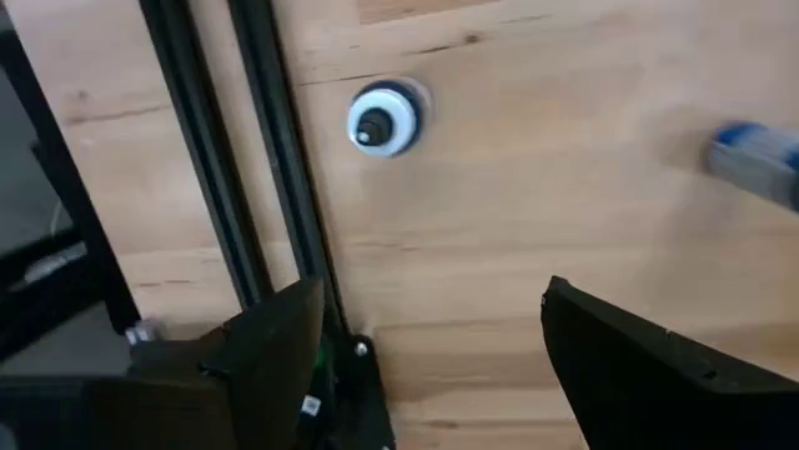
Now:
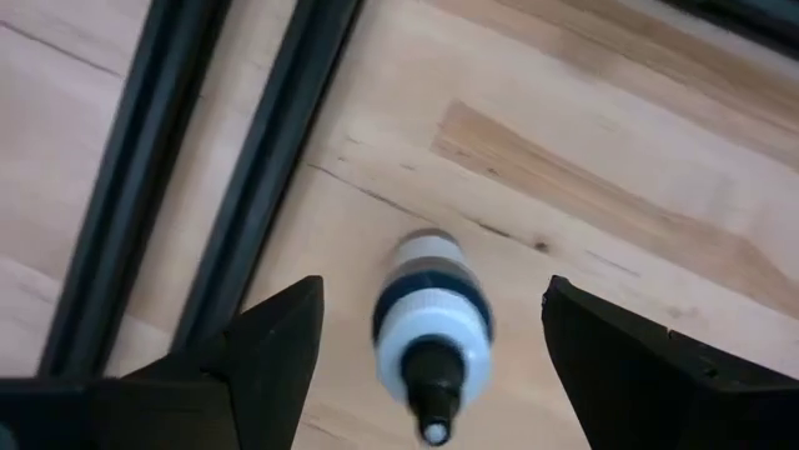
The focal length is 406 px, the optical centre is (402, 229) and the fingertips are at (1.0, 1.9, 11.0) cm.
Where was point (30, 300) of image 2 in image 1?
[211, 265]
